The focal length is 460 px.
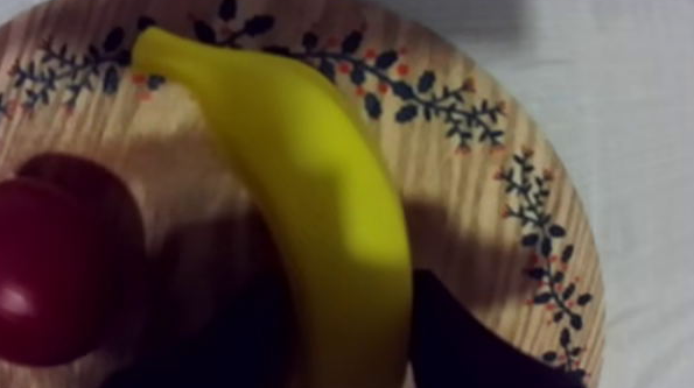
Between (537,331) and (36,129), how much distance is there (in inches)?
6.97

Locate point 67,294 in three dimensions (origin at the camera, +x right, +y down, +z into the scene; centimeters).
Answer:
(-6.1, 2.2, 8.4)

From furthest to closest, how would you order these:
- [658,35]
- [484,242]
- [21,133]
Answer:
[658,35]
[484,242]
[21,133]

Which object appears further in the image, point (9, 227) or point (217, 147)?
point (217, 147)

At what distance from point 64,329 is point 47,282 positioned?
0.012 metres

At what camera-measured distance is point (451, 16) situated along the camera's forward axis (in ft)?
0.448

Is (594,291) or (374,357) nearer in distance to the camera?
(374,357)

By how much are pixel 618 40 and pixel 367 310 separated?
150mm

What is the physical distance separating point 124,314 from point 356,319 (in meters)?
0.072

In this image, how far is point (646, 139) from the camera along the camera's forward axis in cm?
16.5

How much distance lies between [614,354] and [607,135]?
10.5cm

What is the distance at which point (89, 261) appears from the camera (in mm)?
89

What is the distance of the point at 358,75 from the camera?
12.2 cm

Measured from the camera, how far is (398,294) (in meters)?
0.110

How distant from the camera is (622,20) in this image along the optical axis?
0.155 metres

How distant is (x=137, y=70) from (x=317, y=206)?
61 millimetres

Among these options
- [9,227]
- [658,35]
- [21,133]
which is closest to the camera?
[9,227]

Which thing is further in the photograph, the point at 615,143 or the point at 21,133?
the point at 615,143

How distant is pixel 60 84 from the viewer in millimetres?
104

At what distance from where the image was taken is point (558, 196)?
0.466 feet

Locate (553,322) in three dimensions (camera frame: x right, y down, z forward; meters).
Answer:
(0.076, 0.048, 0.151)

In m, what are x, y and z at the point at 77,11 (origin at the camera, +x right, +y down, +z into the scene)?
(-0.074, -0.051, 0.101)

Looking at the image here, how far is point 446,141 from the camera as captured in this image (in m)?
0.132
